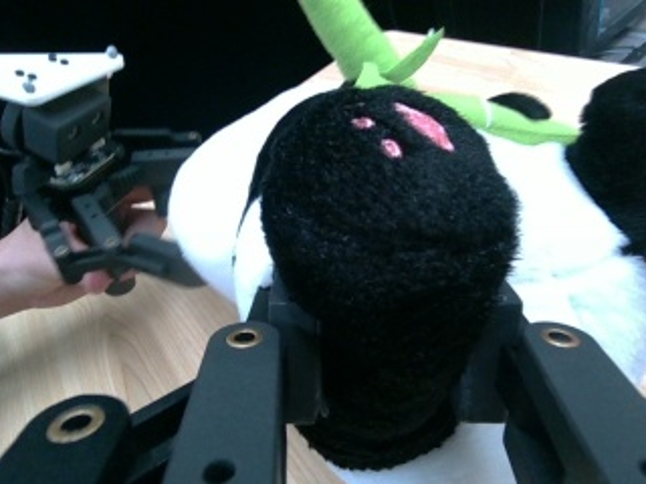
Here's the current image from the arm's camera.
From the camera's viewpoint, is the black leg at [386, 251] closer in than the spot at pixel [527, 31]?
Yes.
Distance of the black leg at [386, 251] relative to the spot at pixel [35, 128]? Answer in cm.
Approximately 22.5 centimetres.
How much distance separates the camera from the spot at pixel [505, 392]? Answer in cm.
Approximately 7.4 centimetres.
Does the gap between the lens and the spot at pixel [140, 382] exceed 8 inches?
Yes.
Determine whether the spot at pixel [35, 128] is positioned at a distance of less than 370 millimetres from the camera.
Yes.
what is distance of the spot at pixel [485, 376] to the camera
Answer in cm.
Approximately 7.7 centimetres.
